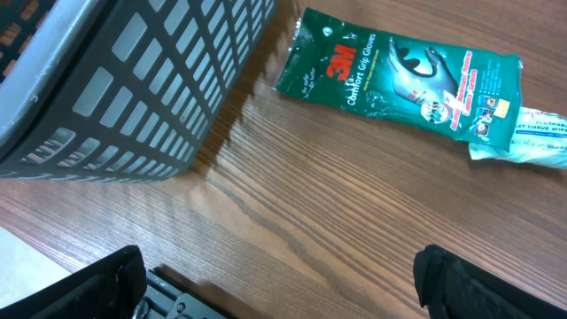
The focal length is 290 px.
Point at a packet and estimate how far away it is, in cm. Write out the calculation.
Pixel: (441, 88)
Edge pixels: (290, 53), (519, 105)
Size in pixels = √((519 − 290)² + (105 − 53)²) = 235 px
Physical size ≈ 29.9 cm
Distance from the camera = focal length × physical size ÷ size in pixels = 290 × 29.9 ÷ 235 = 36.9 cm
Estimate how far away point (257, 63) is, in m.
0.415
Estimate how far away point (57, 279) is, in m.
0.362
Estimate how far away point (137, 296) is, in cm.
9.3
